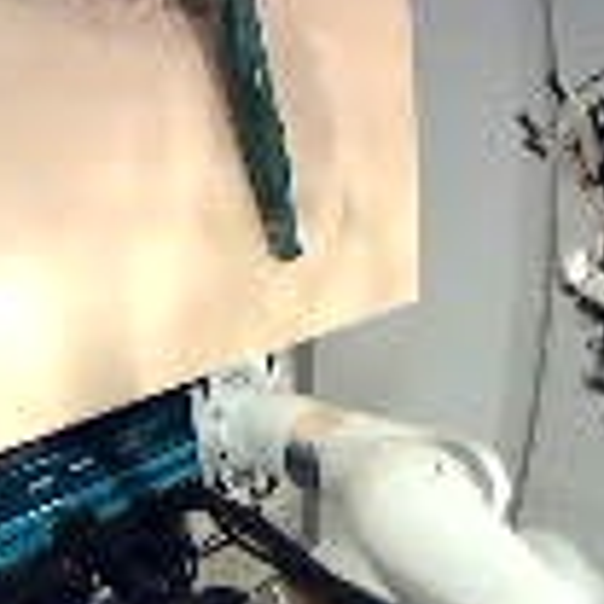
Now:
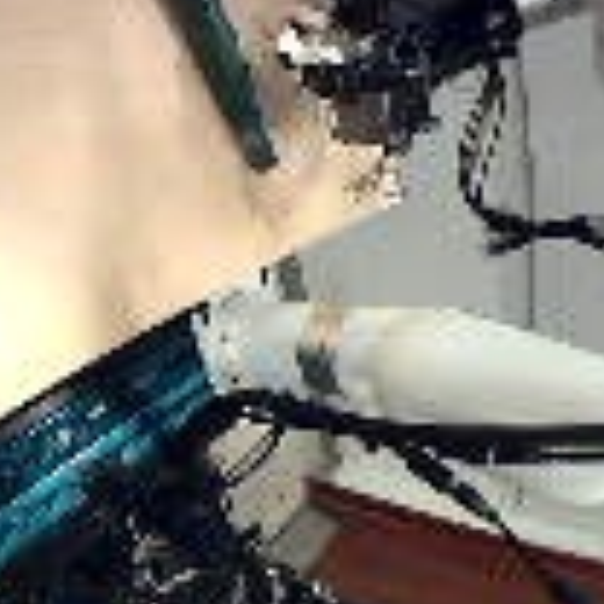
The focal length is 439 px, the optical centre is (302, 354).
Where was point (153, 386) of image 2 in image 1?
[141, 450]
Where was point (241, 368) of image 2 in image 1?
[228, 448]
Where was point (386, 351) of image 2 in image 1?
[372, 461]
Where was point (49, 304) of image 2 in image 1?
[58, 353]
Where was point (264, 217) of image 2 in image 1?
[279, 304]
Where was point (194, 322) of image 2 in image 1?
[193, 395]
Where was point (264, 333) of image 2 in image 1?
[257, 422]
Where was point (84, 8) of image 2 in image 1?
[135, 71]
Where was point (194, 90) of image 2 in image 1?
[230, 170]
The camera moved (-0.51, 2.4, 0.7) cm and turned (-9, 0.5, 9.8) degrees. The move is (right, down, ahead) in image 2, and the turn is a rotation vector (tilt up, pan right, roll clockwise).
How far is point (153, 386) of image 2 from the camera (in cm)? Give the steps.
In image 1: (141, 450)
Lens distortion: too large to triangulate
Estimated depth ≈ 45.4 cm
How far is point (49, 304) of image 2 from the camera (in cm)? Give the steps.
In image 1: (58, 353)
Lens distortion: too large to triangulate
Estimated depth ≈ 30.8 cm
